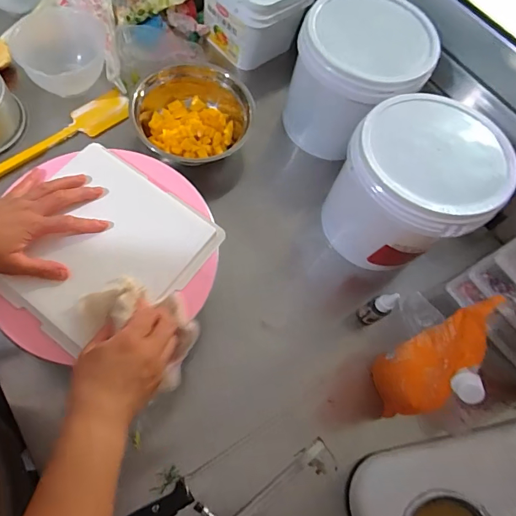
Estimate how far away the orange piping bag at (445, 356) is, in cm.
52.5
